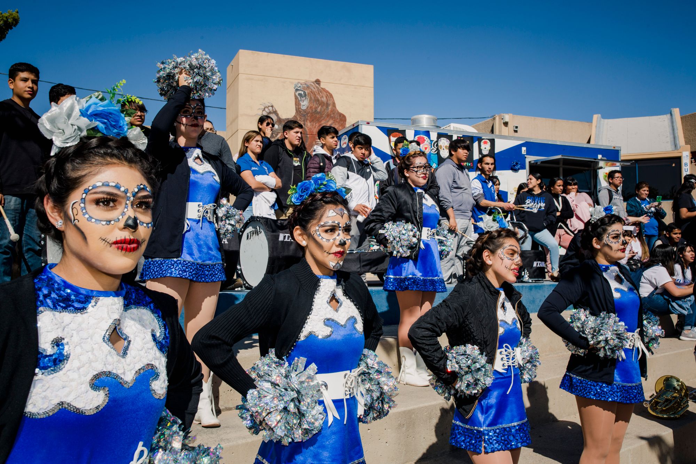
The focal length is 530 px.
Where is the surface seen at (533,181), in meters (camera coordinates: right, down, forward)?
(3.22, -0.87, 9.24)

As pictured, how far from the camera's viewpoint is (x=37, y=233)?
4344mm

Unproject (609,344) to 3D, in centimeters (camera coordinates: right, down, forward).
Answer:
(188, 81, 383)

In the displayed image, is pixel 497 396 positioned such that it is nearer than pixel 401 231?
Yes

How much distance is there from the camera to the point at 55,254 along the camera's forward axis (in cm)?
248

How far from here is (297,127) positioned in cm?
702

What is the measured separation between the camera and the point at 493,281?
3.55 metres

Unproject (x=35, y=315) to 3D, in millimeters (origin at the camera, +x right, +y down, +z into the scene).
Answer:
(-857, 230, 1462)

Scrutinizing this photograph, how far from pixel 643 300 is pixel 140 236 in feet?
28.5

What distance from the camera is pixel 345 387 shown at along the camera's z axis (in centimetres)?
256

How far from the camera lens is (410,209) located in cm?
517

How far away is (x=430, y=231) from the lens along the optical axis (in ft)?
17.2

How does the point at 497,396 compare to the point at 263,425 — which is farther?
the point at 497,396

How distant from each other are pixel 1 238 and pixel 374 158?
470 cm

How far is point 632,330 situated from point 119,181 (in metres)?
3.92

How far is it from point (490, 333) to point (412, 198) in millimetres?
2119

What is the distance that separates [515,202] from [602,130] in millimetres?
15491

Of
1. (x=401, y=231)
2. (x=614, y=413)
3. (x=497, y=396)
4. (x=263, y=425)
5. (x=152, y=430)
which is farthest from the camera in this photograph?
(x=401, y=231)

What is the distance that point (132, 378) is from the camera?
160 centimetres

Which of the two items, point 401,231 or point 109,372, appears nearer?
point 109,372

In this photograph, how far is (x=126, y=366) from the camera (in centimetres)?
160

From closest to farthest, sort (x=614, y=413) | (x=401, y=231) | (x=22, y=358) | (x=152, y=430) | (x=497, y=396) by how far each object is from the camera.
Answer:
(x=22, y=358) → (x=152, y=430) → (x=497, y=396) → (x=614, y=413) → (x=401, y=231)

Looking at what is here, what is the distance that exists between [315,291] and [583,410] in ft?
8.50
